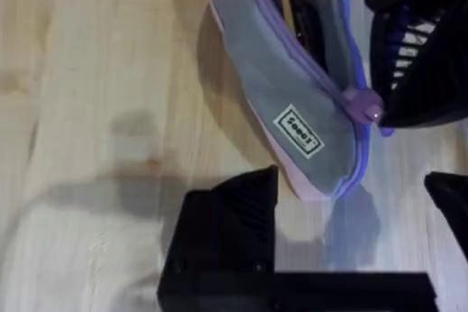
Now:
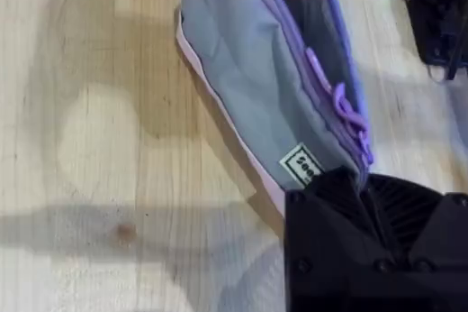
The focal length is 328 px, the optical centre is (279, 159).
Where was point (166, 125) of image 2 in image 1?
[194, 79]
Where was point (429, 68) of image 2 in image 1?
hidden
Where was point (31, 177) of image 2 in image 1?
[85, 109]
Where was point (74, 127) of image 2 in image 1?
[120, 73]
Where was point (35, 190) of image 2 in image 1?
[88, 120]
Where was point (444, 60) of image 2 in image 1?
hidden
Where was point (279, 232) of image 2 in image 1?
[283, 180]
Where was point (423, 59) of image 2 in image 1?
hidden
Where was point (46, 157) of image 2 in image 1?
[97, 95]
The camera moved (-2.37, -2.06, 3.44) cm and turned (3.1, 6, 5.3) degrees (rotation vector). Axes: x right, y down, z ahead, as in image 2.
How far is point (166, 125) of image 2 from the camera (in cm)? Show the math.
In image 1: (194, 79)
Lens distortion: small
With the camera's turn undone = (194, 79) rotated by (-3.1, -6, -5.3) degrees = (151, 105)
Disparity in y = 105 - 125 = -20 px
Pixels from centre = 105 - 159 = -54 px
Depth = (focal length * move down - pixels from centre * move ahead) / disparity = (328 * (-2.06) - (-54) * 3.44) / (-20) = (-675.68 - (-185.76)) / (-20) = -489.92 / (-20) = 24.5 cm
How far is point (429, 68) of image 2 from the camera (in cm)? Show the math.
In image 1: hidden, so can't triangulate
Depth by eye ~ 36.6 cm
